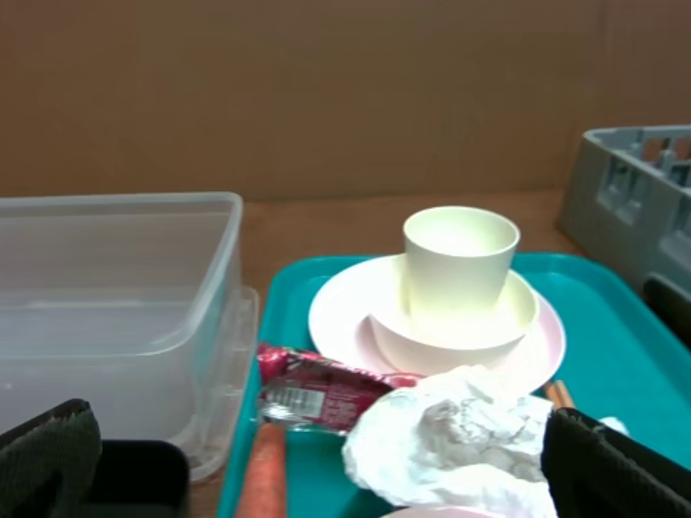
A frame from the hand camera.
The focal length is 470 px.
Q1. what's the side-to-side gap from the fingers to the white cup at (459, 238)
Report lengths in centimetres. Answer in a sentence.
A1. The left/right displacement of the white cup at (459, 238) relative to the tool tip is 10.0 cm right.

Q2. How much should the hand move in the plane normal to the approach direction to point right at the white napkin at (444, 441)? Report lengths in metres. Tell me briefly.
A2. Go 0.053 m right and 0.087 m down.

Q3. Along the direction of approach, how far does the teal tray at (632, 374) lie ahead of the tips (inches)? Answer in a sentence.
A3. The fingertips would draw level with the teal tray at (632, 374) after a forward move of 7.2 in.

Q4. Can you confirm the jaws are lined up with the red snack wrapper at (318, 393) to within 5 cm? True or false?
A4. False

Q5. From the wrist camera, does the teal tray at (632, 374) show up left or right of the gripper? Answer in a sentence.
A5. Horizontally, the teal tray at (632, 374) is offset from the gripper to the right.

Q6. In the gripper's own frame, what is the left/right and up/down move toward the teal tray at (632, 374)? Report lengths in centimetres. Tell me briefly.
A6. It's 21.5 cm right and 14.0 cm down.

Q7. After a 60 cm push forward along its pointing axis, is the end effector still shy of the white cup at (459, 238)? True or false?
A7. False

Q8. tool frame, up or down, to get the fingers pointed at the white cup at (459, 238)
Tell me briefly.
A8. The gripper should go down.

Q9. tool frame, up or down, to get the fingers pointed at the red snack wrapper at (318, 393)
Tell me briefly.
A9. Go down.

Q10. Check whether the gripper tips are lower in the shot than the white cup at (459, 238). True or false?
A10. True.

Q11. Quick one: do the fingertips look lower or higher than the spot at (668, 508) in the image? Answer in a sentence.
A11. The fingertips are higher in the image.

